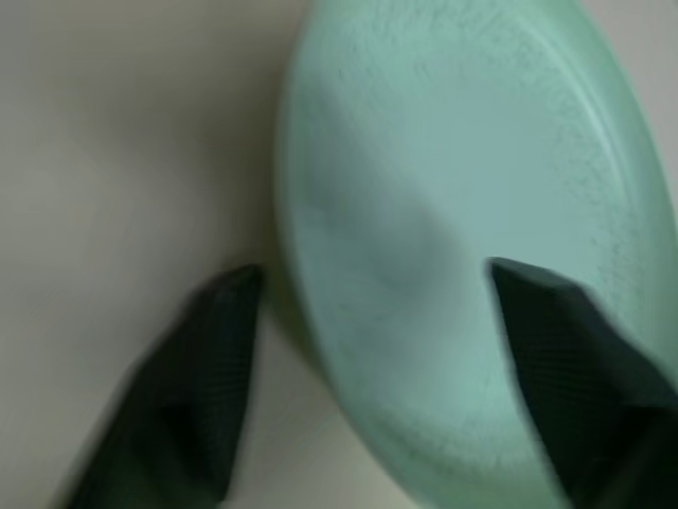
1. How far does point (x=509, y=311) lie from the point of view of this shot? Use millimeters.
94 millimeters
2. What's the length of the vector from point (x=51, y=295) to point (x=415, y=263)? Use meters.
0.090 meters
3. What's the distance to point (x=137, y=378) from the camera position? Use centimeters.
6.4 centimeters
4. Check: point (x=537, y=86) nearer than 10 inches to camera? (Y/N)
Y
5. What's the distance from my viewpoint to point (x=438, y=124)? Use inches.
5.6 inches
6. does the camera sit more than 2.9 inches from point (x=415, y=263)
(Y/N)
Y
